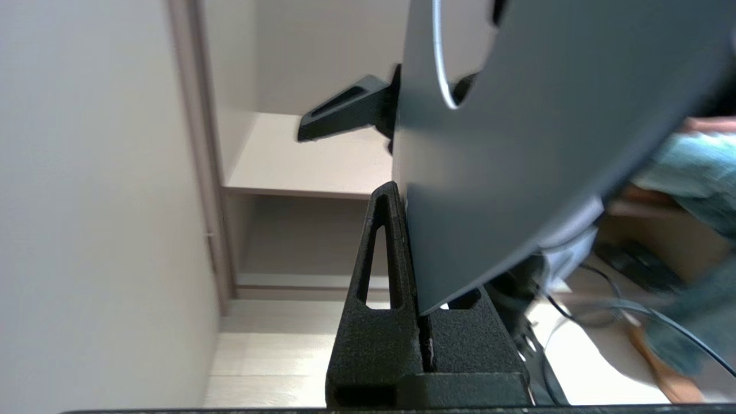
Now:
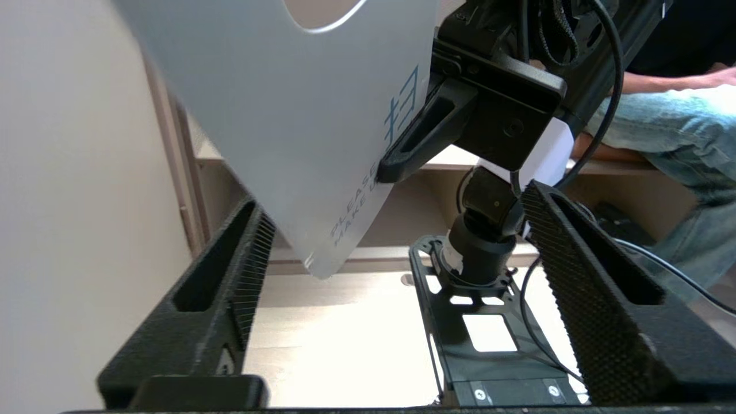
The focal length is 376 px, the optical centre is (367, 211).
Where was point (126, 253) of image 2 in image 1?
[155, 282]
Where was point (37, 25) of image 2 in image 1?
[95, 76]
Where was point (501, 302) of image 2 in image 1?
[522, 357]
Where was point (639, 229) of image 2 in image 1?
[669, 272]
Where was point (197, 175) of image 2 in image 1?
[225, 204]
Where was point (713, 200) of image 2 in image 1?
out of view
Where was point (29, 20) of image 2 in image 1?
[88, 73]
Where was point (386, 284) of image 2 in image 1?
hidden
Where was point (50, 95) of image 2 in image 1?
[100, 138]
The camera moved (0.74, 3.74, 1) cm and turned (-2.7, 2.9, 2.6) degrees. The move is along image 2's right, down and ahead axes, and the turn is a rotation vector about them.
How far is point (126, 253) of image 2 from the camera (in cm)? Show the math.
In image 1: (155, 282)
Lens distortion: small
Corrected for the turn = (155, 282) rotated by (2.7, -2.9, -2.6) degrees = (134, 276)
Disparity in y = 276 - 253 = 23 px
Pixels from centre = 276 - 211 = 65 px
Depth = (focal length * move down - pixels from centre * move ahead) / disparity = (376 * 3.74 - 65 * 1) / 23 = (1406.24 - 65) / 23 = 1341.24 / 23 = 58.3 cm
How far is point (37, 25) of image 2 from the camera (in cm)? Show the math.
In image 1: (95, 76)
Lens distortion: small
Corrected for the turn = (95, 76) rotated by (2.7, -2.9, -2.6) degrees = (53, 63)
Disparity in y = 63 - 25 = 38 px
Pixels from centre = 63 - 211 = -148 px
Depth = (focal length * move down - pixels from centre * move ahead) / disparity = (376 * 3.74 - (-148) * 1) / 38 = (1406.24 - (-148)) / 38 = 1554.24 / 38 = 40.9 cm
